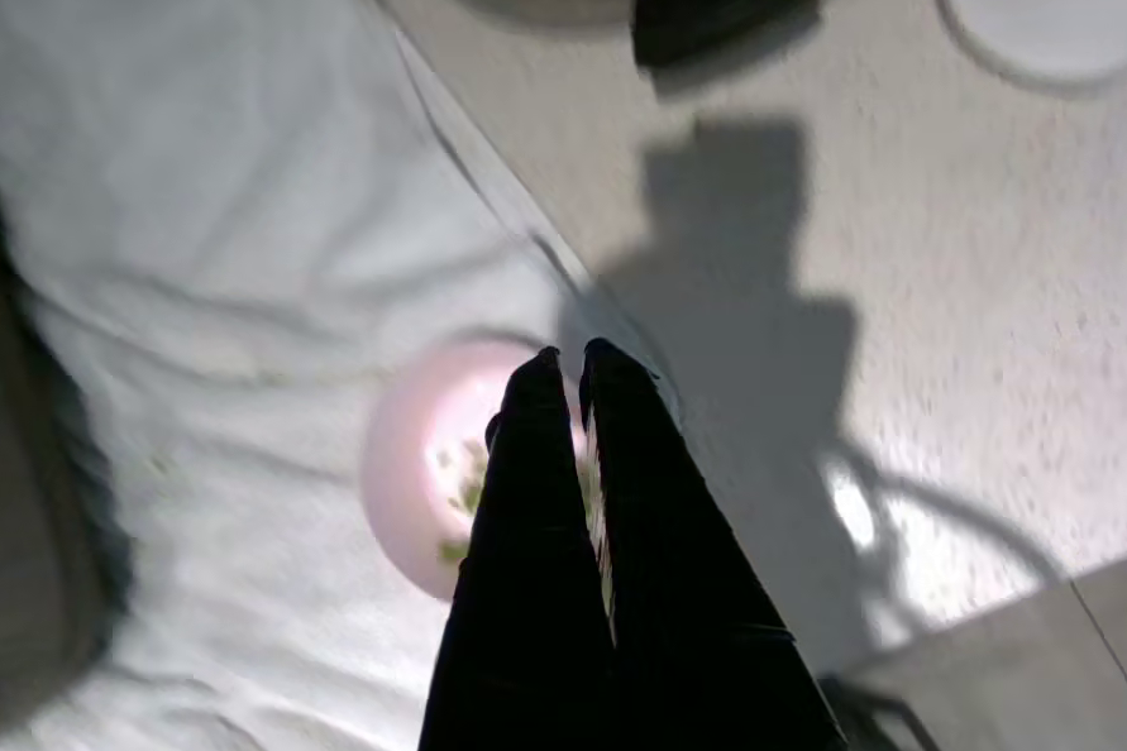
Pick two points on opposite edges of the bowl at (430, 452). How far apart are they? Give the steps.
True size ≈ 12.1 cm
Edges: (392, 562), (471, 339)
Size in the image = √((471 - 392)² + (562 - 339)²) = 237 px
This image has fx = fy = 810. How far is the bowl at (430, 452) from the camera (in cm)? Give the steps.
Distance from the camera = focal length · true size / size in the image = 810 · 12.1 / 237 = 41.4 cm
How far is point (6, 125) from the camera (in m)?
0.47
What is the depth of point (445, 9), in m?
0.40
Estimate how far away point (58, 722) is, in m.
0.48
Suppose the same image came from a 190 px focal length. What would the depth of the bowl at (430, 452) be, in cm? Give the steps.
Distance from the camera = focal length · true size / size in the image = 190 · 12.1 / 237 = 9.7 cm
